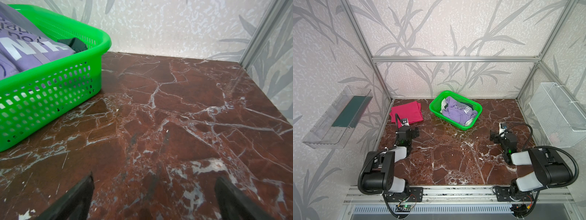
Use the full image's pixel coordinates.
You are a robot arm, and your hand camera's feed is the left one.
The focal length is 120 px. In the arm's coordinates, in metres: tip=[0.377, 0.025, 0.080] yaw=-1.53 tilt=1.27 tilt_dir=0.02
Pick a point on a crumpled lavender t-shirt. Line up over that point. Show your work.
Crumpled lavender t-shirt: pixel (9, 53)
Where the gripper would land: (148, 204)
Offset right in the picture ~ -0.203 m
Offset up in the picture ~ 0.149 m
Picture right, in the arm's axes = (cos(yaw), sin(yaw)) = (cos(-1.53), sin(-1.53)) = (0.041, -0.999)
Picture up, in the arm's axes = (-sin(yaw), cos(yaw)) = (0.999, 0.041)
Move = offset right * picture right + offset up * picture up = -0.203 * (0.041, -0.999) + 0.149 * (0.999, 0.041) = (0.141, 0.209) m
Goal = tip + move = (0.377, 0.025) + (0.141, 0.209) = (0.518, 0.234) m
Length of the move = sqrt(0.141**2 + 0.209**2) = 0.252 m
Lined up to begin with (within 0.02 m)? 0.252 >= 0.02, so no
